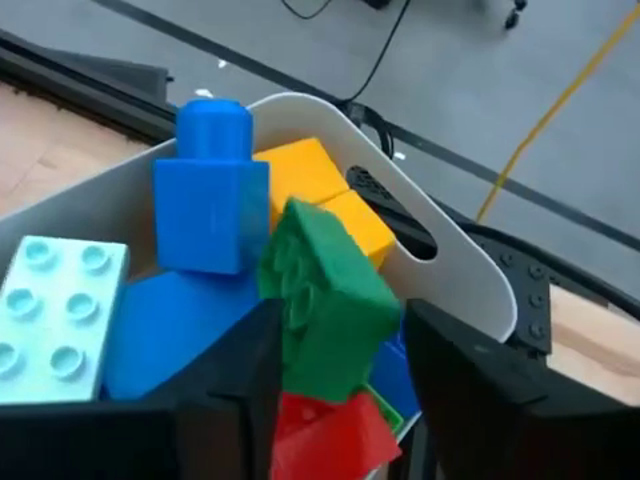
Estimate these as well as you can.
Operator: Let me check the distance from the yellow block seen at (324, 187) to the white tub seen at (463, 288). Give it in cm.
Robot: Around 7.6 cm.
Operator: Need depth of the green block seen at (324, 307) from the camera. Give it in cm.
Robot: Around 9.9 cm.
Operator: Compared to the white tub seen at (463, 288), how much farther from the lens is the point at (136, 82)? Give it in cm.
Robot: Around 7.0 cm.
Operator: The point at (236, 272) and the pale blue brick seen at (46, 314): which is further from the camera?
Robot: The point at (236, 272).
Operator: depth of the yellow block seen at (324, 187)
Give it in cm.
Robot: Around 19.1 cm.
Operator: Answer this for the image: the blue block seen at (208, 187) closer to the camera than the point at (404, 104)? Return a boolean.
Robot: True
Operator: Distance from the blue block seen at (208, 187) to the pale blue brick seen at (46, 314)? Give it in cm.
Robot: Around 6.1 cm.
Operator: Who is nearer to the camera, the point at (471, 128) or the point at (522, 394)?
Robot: The point at (522, 394).
